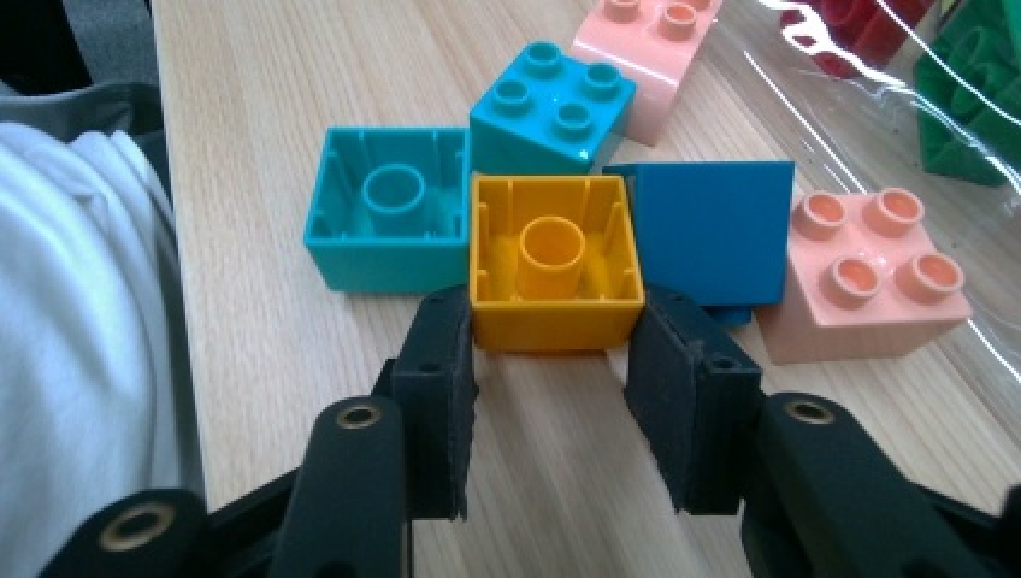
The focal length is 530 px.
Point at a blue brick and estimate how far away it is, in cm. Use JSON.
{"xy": [711, 232], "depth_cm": 8.8}
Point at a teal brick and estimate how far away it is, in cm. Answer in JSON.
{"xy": [388, 208], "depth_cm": 11.0}
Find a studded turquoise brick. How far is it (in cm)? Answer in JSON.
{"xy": [550, 104], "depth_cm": 12.7}
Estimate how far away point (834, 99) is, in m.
0.157
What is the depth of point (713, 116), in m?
0.153
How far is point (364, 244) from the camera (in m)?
0.101
